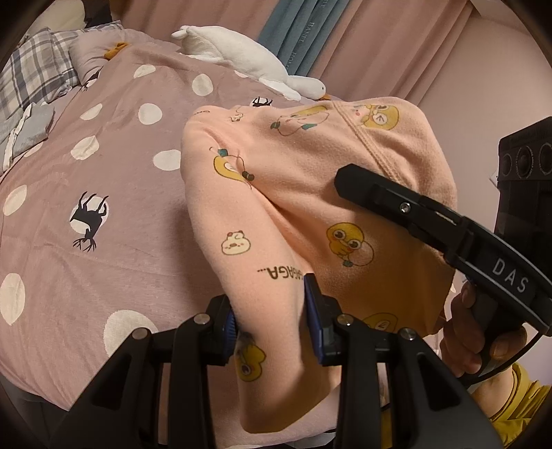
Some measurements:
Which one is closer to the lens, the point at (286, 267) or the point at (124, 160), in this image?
the point at (286, 267)
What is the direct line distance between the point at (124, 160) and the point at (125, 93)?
0.244 m
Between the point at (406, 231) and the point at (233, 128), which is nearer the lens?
the point at (406, 231)
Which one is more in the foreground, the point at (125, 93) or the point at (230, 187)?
the point at (230, 187)
